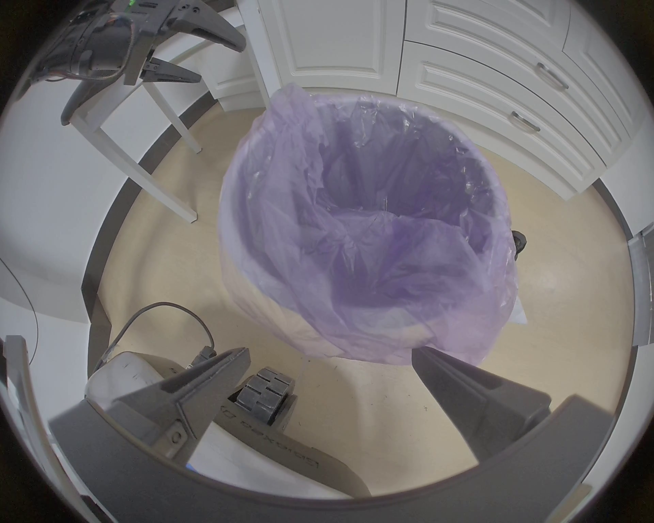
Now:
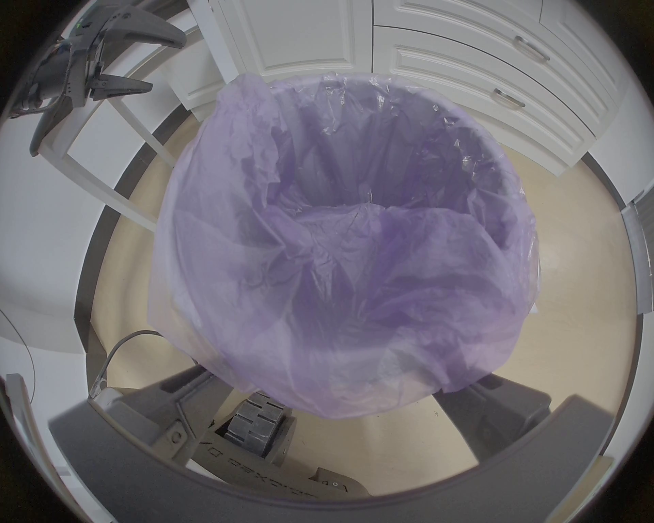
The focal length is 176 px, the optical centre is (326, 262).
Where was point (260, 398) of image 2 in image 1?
[268, 373]
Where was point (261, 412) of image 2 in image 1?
[269, 385]
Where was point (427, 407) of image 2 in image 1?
[419, 401]
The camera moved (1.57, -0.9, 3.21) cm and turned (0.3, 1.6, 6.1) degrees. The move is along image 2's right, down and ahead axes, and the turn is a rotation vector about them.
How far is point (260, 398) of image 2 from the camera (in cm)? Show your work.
Match in image 1: (268, 373)
Lens distortion: too large to triangulate
Estimated depth ≈ 19.0 cm
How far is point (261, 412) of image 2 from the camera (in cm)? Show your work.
Match in image 1: (269, 385)
Lens distortion: too large to triangulate
Estimated depth ≈ 16.8 cm
